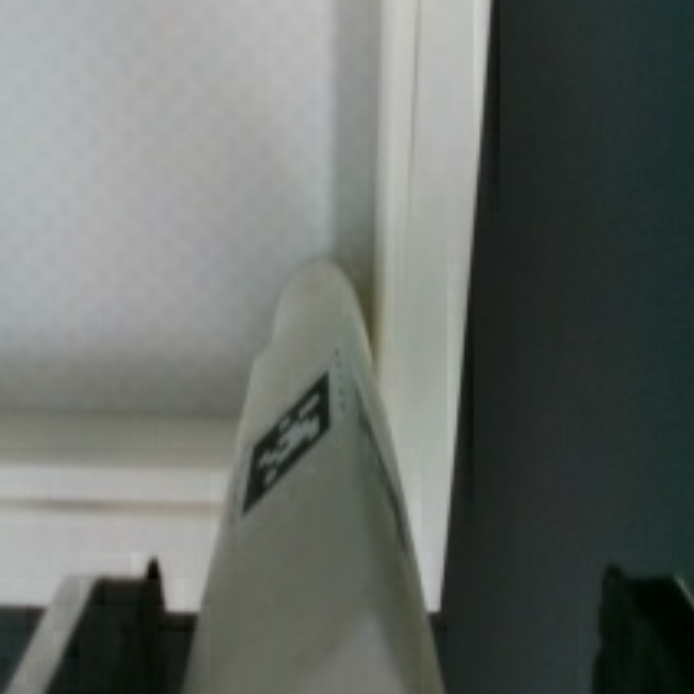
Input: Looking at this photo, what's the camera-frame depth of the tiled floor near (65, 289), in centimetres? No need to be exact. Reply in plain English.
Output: No tiled floor in view, so I can't say.
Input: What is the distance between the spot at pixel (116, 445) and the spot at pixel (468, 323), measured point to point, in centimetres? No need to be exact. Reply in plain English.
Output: Best guess: 13 cm.
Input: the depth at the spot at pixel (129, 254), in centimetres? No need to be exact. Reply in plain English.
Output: About 18 cm from the camera.
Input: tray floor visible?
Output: yes
